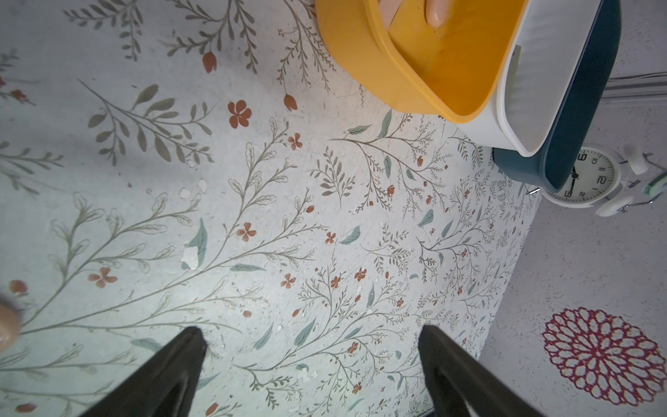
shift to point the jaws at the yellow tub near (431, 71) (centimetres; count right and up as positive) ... [11.4, 9.6]
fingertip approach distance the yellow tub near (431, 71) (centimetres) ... 20.1
